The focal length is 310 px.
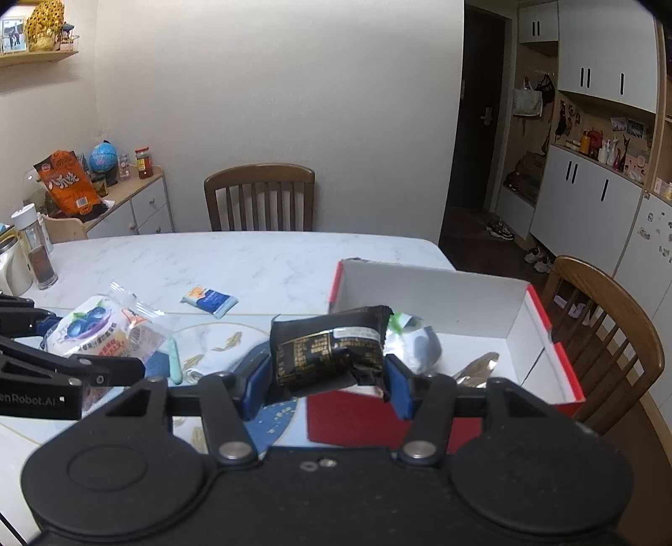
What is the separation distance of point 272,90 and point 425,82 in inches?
24.23

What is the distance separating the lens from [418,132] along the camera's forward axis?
45.54 inches

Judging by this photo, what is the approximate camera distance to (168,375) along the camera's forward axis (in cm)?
37.2

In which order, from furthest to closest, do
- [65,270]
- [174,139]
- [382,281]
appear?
[174,139] > [65,270] > [382,281]

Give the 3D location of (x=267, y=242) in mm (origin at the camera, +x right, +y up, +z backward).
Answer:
(-136, 97, -686)

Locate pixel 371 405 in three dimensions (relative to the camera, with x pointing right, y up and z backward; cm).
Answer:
(3.6, -10.0, -24.7)

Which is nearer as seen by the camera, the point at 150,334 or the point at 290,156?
the point at 150,334

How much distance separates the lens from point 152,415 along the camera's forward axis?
0.065 m

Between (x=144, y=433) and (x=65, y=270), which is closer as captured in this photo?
(x=144, y=433)

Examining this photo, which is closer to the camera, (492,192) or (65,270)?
(65,270)

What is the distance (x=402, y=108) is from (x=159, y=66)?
1043mm

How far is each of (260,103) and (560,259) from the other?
1.182 m

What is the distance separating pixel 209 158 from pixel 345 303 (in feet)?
3.549

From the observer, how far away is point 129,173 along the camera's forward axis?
1.159 m

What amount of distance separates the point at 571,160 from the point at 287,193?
6.590 feet

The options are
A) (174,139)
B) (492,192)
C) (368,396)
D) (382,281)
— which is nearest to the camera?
(368,396)

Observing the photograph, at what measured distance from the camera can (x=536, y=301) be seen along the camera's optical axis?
0.350m

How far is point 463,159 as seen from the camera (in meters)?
2.683

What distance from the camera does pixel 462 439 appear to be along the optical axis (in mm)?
247

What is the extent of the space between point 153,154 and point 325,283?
1.142 m

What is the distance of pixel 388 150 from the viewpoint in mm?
1202

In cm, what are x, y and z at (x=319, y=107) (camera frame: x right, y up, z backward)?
(-3.7, 70.9, -109.6)

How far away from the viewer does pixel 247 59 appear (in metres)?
0.962
